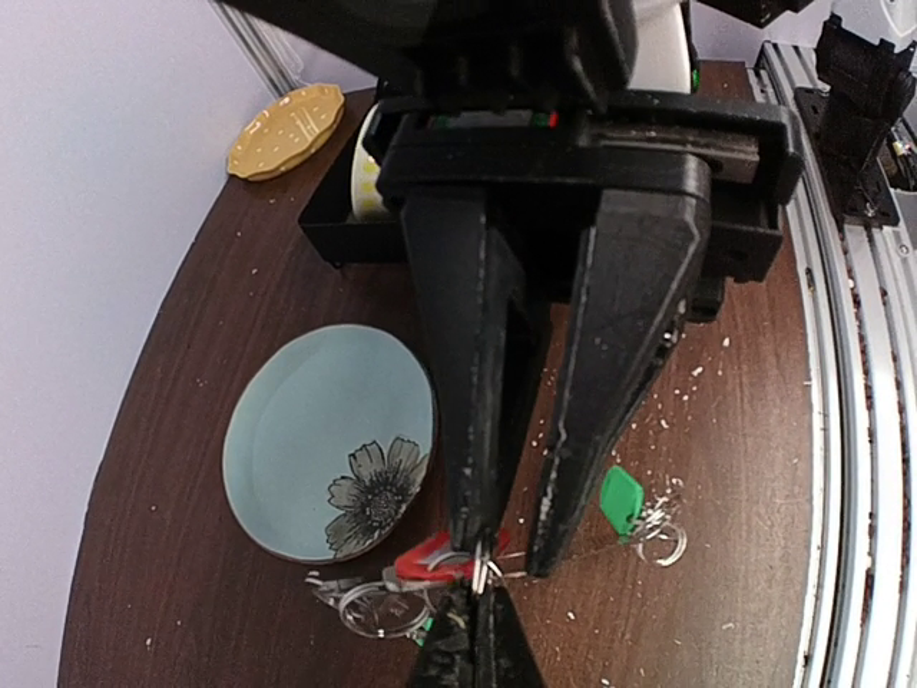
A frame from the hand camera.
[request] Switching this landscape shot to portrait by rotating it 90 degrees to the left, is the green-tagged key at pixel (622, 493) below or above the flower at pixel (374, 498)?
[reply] above
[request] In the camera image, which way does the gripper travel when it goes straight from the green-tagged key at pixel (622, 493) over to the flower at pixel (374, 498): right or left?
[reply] left
